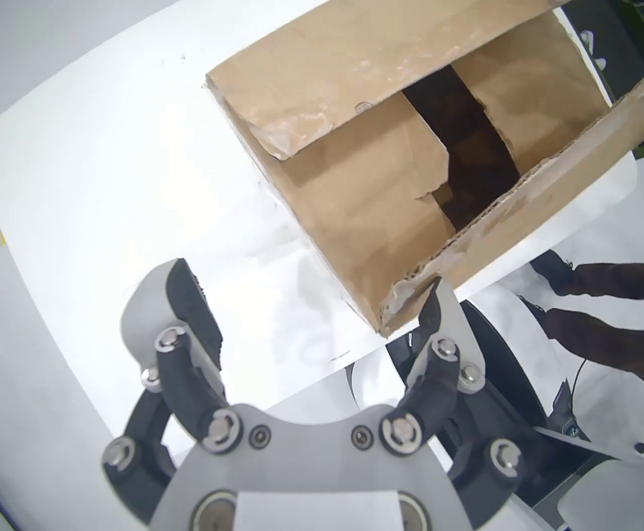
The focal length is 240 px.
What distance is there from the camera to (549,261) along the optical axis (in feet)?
3.118

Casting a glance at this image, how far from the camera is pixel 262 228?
13.31 inches

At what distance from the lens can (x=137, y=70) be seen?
1.047 ft

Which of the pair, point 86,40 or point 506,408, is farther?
point 506,408

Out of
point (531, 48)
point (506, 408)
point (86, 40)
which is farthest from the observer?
point (506, 408)

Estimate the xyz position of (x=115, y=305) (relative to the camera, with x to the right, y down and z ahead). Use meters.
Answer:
(-0.282, 0.054, 0.330)

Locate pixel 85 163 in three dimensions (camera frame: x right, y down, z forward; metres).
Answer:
(-0.326, -0.148, 0.321)

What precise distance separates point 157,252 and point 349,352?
0.311 m

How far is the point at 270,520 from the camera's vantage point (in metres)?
0.046

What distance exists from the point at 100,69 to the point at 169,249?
11.29 inches

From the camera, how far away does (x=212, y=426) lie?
59mm

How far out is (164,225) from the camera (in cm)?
33.1

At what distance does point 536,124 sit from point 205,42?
420 mm

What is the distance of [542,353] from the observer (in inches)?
26.19

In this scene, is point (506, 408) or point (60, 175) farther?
point (506, 408)

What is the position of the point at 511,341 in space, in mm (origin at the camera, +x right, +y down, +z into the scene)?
(563, 211, 654)

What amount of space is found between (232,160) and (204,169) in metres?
0.041

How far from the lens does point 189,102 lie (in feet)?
1.068

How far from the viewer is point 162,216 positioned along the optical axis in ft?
1.083

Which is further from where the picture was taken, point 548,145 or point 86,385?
point 86,385

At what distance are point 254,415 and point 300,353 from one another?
0.983 feet

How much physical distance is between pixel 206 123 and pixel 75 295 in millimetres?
309

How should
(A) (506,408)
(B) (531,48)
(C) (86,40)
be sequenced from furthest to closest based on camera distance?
(A) (506,408) → (C) (86,40) → (B) (531,48)
